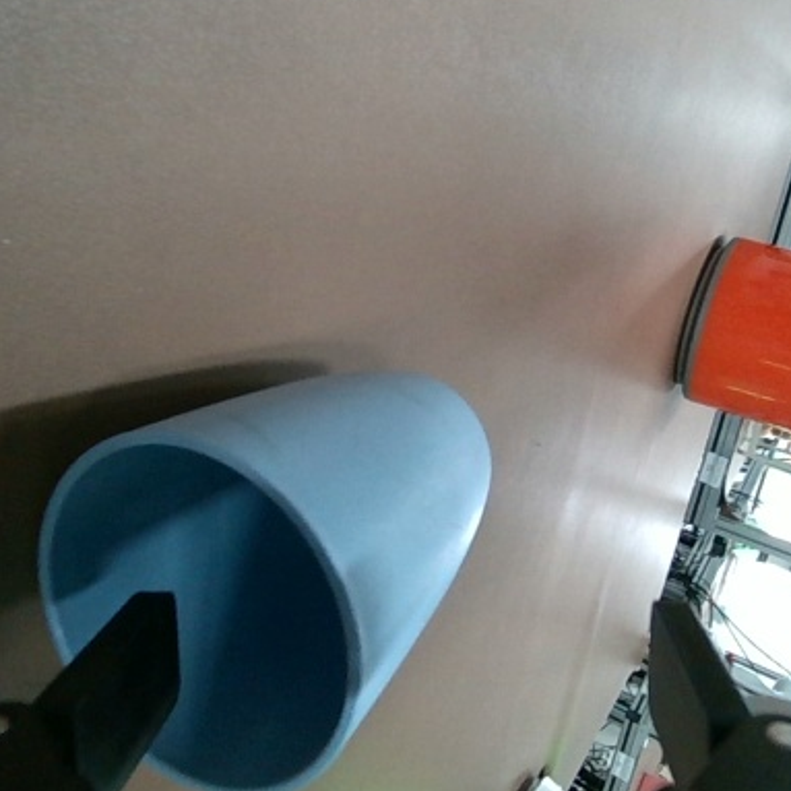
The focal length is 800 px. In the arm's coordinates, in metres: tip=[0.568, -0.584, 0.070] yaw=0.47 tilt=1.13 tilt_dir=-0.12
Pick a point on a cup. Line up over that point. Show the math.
Cup: at (387, 496)
Where the gripper would land: (399, 636)
Gap right in the picture ≈ 0.015 m
Gap up in the picture ≈ 0.021 m
Picture right, in the arm's axes = (cos(yaw), sin(yaw)) = (cos(0.47), sin(0.47)) = (0.892, 0.453)
Picture up, in the arm's axes = (-sin(yaw), cos(yaw)) = (-0.453, 0.892)
Move = gap right · picture right + gap up · picture up = 0.015 · (0.892, 0.453) + 0.021 · (-0.453, 0.892) = (0.004, 0.026) m
New position = tip + move = (0.568, -0.584) + (0.004, 0.026) = (0.572, -0.558) m
Length of the move = √(0.004² + 0.026²) = 0.026 m
Lined up before the move (within 0.02 m)? 0.026 ≥ 0.02, so no
